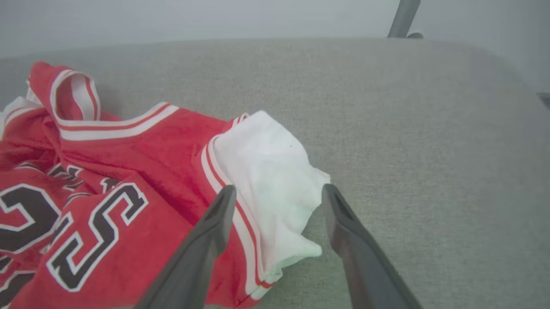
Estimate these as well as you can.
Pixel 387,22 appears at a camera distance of 450 mm.
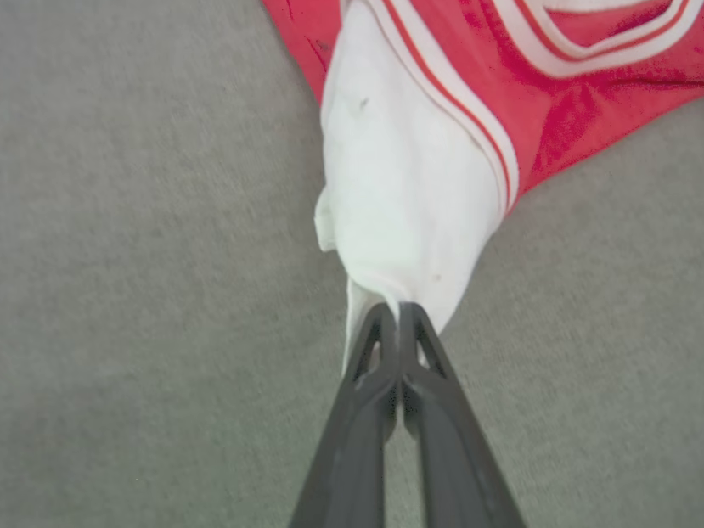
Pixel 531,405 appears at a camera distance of 167 mm.
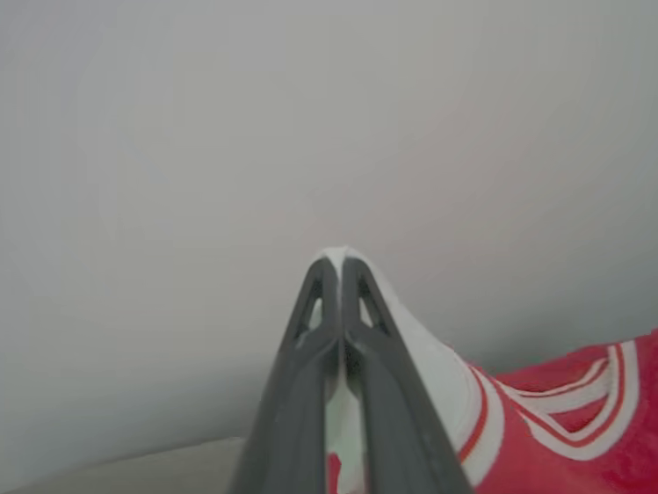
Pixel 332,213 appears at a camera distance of 357 mm.
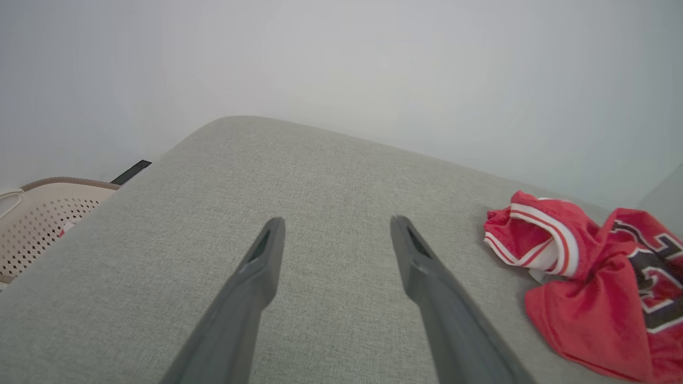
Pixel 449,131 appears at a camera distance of 596 mm.
